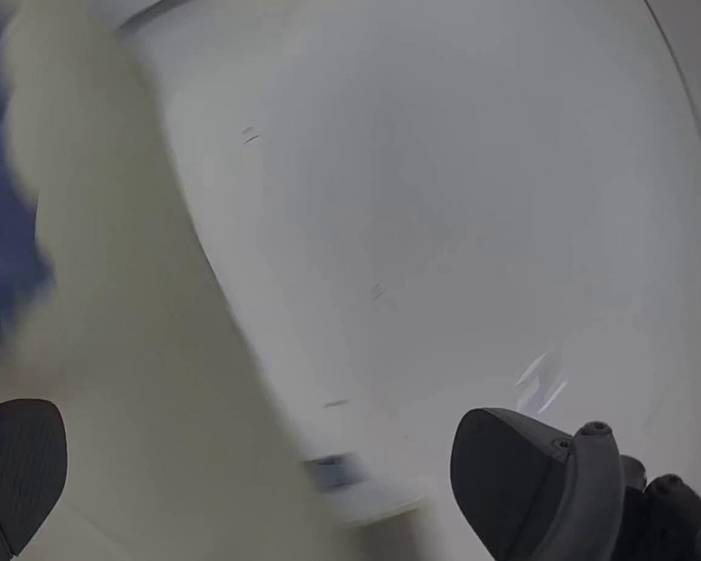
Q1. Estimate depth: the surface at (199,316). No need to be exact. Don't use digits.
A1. Eighty-two centimetres

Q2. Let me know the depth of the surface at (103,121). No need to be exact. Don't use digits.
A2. Fifty-two centimetres

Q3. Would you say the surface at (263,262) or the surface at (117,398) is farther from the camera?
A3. The surface at (263,262)

